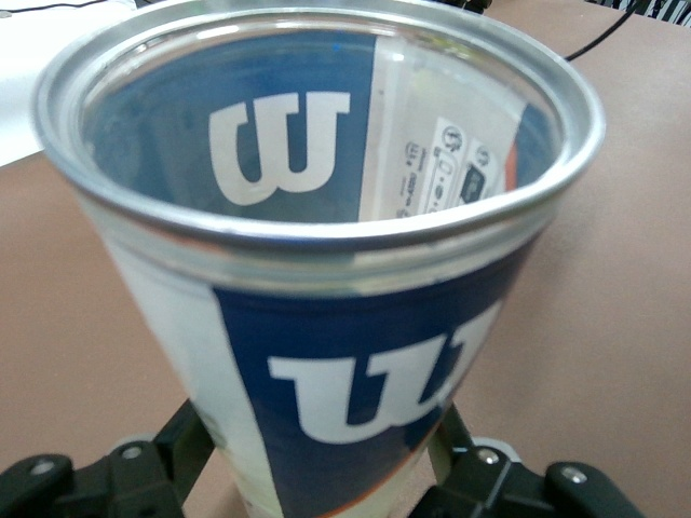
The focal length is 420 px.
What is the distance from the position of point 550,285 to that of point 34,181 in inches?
17.45

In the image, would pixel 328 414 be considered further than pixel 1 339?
No

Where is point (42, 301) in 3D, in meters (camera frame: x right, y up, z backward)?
(-0.207, -0.026, -0.280)

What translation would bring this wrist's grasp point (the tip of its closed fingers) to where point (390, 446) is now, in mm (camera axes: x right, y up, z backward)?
(20, 19, 65)

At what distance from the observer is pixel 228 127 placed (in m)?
0.129

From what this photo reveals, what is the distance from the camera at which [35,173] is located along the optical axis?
0.373 metres

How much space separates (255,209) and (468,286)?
3.90 inches

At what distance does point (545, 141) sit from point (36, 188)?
1.355ft

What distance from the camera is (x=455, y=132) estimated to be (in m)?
0.126

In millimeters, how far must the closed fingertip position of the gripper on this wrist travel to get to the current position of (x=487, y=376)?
141

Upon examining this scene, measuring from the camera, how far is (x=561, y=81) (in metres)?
0.096

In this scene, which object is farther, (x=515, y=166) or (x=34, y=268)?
(x=34, y=268)

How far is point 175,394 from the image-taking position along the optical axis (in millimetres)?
242

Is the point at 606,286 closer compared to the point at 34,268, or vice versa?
the point at 34,268

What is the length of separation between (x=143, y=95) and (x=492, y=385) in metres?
0.241

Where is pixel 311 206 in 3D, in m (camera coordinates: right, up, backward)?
(-0.014, 0.021, -0.158)

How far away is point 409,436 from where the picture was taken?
0.102 metres

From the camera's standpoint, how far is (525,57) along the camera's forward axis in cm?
10.3

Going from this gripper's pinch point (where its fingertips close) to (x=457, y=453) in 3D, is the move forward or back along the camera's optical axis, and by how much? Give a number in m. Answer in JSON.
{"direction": "back", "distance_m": 0.048}

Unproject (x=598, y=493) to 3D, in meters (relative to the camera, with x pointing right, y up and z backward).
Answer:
(0.057, -0.052, -0.094)

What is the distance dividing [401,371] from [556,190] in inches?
1.63

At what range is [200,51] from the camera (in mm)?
114

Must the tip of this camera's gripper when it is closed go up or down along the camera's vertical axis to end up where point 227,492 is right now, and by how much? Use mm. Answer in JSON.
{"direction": "down", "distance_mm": 53}

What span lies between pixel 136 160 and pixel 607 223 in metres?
0.397

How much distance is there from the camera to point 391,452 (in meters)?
0.103

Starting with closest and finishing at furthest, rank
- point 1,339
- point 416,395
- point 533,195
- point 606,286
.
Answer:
point 533,195, point 416,395, point 1,339, point 606,286

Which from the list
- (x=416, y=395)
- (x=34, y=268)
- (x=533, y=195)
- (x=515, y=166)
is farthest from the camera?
(x=34, y=268)
